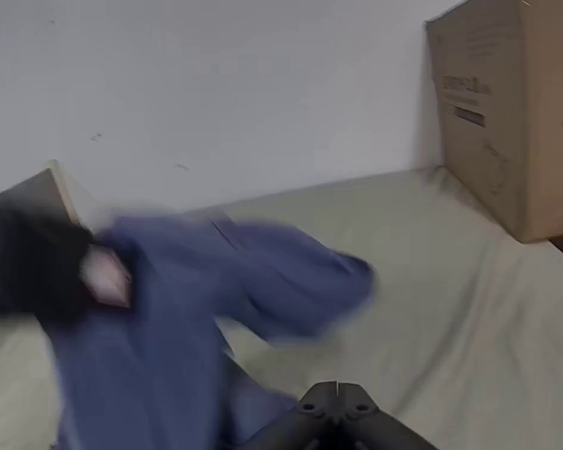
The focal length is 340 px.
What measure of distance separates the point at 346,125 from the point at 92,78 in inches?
39.29

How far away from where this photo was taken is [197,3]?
0.99m

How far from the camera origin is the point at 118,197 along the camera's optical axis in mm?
1326

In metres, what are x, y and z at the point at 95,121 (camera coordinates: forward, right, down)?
(1.209, -0.754, -0.415)

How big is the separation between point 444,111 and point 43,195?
1520mm

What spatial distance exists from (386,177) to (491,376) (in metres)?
0.84

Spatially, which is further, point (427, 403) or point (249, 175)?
point (249, 175)

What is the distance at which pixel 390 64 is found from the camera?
99.1 centimetres

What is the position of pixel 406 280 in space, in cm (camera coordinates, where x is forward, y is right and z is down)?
(53.9, 21.0, 9.3)

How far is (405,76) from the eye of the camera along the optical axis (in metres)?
1.00

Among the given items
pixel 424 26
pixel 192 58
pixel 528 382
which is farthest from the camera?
pixel 192 58

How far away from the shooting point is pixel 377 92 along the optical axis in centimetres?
103.5

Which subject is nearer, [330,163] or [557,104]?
[557,104]

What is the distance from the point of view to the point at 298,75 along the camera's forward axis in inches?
41.50

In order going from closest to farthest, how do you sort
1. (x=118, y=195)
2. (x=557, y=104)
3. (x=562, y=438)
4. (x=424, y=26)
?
(x=562, y=438)
(x=557, y=104)
(x=424, y=26)
(x=118, y=195)

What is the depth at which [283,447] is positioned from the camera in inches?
2.82

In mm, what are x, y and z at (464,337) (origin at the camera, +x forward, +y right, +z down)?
(384, 238, 148)

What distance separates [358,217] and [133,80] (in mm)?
958

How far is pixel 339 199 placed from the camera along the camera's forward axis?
98.1 centimetres

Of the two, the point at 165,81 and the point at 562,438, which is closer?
the point at 562,438

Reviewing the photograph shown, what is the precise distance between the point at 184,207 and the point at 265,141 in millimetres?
415

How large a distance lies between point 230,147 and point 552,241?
1019mm

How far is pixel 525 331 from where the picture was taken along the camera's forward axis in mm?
354
